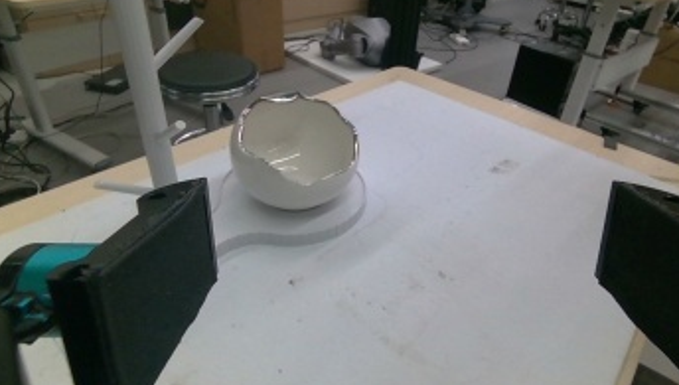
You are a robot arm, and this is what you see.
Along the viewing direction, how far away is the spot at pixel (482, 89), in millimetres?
The depth is 2570 millimetres.
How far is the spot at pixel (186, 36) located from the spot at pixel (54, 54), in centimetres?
roughly 190.2 centimetres
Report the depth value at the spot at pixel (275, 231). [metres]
0.438 metres.
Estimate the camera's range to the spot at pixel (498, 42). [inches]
Roughly 136.7 inches.
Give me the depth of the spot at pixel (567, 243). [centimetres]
46.2 centimetres.
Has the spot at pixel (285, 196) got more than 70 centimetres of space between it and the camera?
No.
